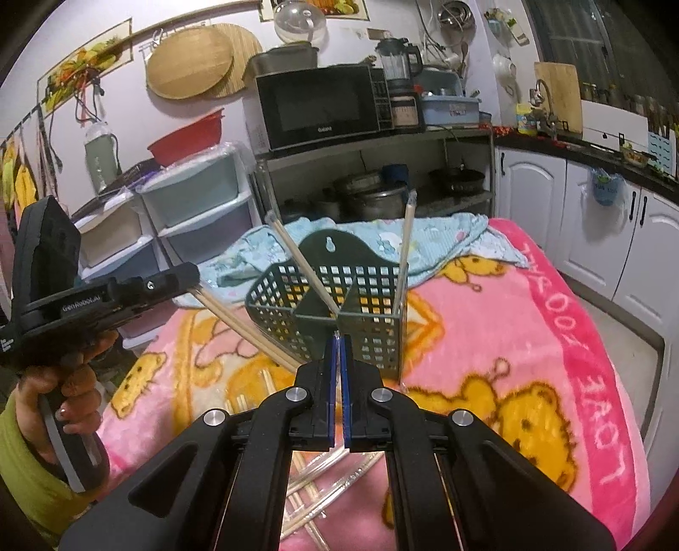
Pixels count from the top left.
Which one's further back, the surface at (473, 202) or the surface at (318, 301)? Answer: The surface at (473, 202)
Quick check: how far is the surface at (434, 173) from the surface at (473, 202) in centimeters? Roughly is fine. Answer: 29 cm
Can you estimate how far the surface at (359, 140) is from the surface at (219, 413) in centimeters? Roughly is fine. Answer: 88 cm
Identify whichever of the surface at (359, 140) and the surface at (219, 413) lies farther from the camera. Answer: The surface at (359, 140)
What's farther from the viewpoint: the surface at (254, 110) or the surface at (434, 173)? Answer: The surface at (434, 173)
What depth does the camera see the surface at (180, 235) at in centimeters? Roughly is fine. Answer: 73 cm
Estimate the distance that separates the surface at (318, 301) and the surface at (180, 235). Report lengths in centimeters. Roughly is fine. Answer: 67 cm
